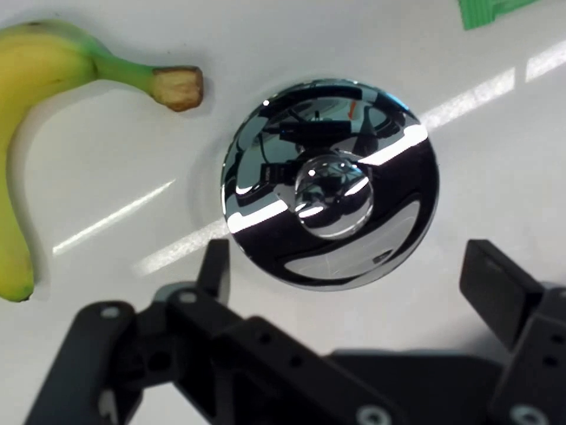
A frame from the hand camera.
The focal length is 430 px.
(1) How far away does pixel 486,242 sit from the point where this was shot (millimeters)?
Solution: about 157mm
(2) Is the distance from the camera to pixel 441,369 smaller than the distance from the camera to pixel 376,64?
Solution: yes
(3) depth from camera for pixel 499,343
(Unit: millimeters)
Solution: about 296mm
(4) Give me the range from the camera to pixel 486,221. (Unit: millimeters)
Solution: about 274mm
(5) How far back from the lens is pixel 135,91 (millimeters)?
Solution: about 253mm
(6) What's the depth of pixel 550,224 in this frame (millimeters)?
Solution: about 274mm
